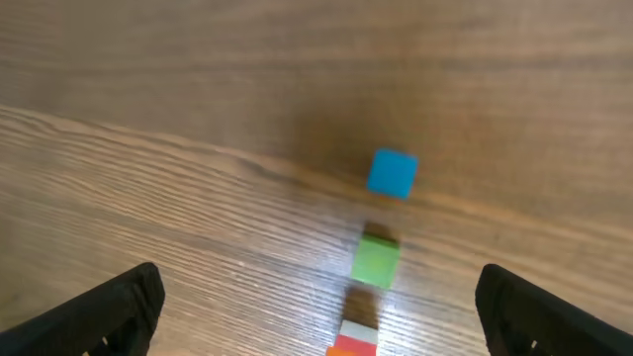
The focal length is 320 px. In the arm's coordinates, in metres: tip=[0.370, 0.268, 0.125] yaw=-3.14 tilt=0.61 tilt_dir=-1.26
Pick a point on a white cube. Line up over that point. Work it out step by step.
White cube: pixel (359, 333)
Going straight down, the gripper lands at: (356, 240)
Gap right in the image ≈ 0.004 m
Gap up in the image ≈ -0.060 m
Image right, in the arm's axes = (cos(yaw), sin(yaw)) = (cos(-3.14), sin(-3.14)) = (-1.000, -0.002)
Image up, in the arm's axes = (-sin(yaw), cos(yaw)) = (0.002, -1.000)
Move = gap right × image right + gap up × image up = 0.004 × (-1.000, -0.002) + (-0.060) × (0.002, -1.000) = (-0.004, 0.060) m
New position = tip + move = (0.370, 0.268) + (-0.004, 0.060) = (0.366, 0.328) m
Length of the move = √((-0.004)² + 0.060²) = 0.060 m
Lined up before the move (within 0.02 m)? 0.060 ≥ 0.02, so no
